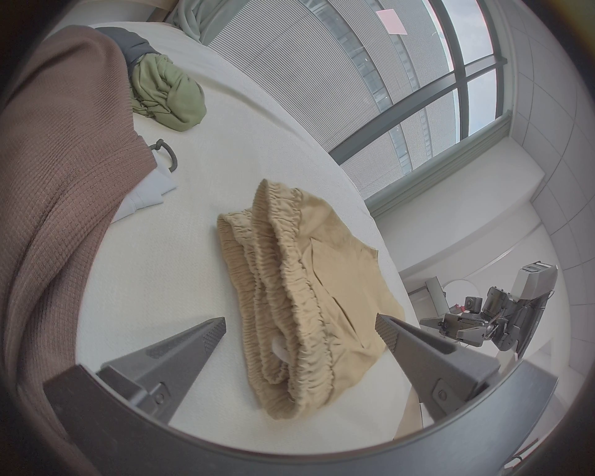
> How far off is the spot at pixel <221, 316> from whoever took this picture?
The spot at pixel <221, 316> sits about 9.5 cm away.
> Judging from the image, how far is the spot at pixel <280, 134> from the spot at pixel <430, 245>?
approx 202.1 cm
> Estimate the true distance between the spot at pixel <442, 276> and the spot at pixel <163, 314>.
Looks like 282.8 cm.
> does the camera sit more than 300 cm from the spot at pixel <442, 276>
Answer yes or no.
No.
